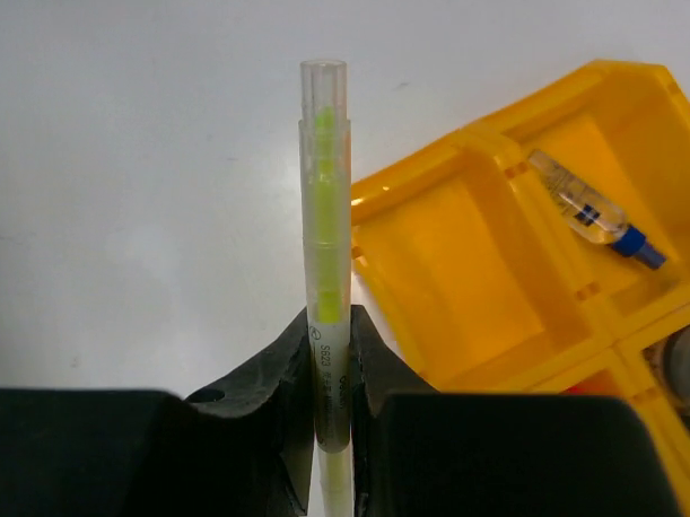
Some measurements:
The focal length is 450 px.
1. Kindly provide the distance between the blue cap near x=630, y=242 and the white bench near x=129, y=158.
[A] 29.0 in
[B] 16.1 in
B
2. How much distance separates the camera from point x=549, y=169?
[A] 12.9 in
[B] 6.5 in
A
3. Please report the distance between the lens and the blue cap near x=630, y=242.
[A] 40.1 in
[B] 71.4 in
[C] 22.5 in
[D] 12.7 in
D
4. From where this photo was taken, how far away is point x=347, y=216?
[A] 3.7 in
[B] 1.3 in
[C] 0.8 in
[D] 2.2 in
A
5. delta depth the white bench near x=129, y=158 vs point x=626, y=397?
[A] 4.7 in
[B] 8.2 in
A
